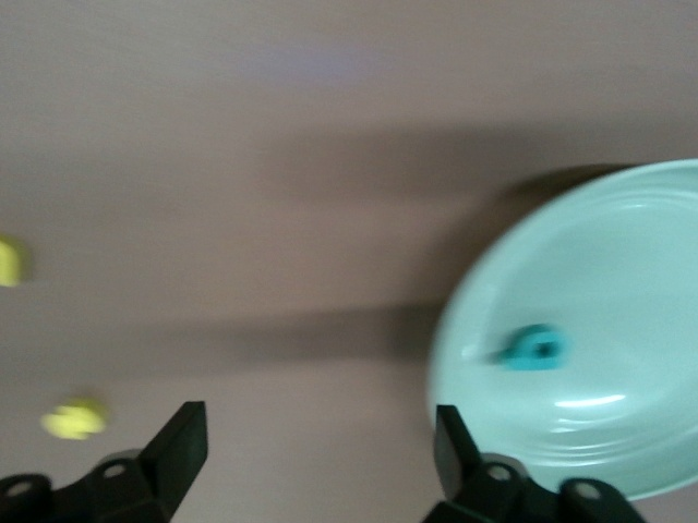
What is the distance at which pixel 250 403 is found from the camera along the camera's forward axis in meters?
0.246

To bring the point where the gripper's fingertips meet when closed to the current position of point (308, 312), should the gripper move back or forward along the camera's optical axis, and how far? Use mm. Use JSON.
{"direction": "forward", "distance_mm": 58}

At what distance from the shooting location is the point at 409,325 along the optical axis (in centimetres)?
22.5

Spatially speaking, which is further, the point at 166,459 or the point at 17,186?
the point at 17,186

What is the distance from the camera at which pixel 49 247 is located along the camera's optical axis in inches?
8.13

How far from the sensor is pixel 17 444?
256mm

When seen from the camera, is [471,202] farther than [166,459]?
Yes

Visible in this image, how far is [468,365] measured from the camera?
224mm

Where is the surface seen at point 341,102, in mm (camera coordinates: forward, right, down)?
(182, -4, -69)

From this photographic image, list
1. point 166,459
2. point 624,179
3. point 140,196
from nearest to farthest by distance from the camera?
point 166,459, point 624,179, point 140,196

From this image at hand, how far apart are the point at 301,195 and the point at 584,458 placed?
0.745ft

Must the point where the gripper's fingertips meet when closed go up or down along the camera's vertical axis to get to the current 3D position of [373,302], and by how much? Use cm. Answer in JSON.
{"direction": "up", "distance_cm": 3.9}

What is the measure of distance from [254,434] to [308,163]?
16.7 centimetres

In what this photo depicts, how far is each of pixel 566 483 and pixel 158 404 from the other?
221 millimetres

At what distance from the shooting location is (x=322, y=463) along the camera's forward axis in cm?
26.6

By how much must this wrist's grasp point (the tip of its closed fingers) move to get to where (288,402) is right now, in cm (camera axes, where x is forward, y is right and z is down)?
(8.2, -2.6, 2.2)

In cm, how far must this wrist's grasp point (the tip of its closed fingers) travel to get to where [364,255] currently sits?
8.0

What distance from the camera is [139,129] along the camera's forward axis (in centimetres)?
18.5

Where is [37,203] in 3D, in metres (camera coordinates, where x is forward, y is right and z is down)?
(0.198, -0.149, -0.028)

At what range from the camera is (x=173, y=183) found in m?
0.195

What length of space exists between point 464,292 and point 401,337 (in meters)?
0.052

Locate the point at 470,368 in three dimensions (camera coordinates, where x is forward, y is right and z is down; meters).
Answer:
(0.225, 0.063, 0.056)

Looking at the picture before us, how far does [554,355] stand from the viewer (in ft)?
0.722

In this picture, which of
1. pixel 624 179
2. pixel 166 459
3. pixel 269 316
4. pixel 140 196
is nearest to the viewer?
pixel 166 459

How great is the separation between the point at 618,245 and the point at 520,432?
0.120m

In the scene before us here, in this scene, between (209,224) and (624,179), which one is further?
(209,224)

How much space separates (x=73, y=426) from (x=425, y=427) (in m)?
0.205
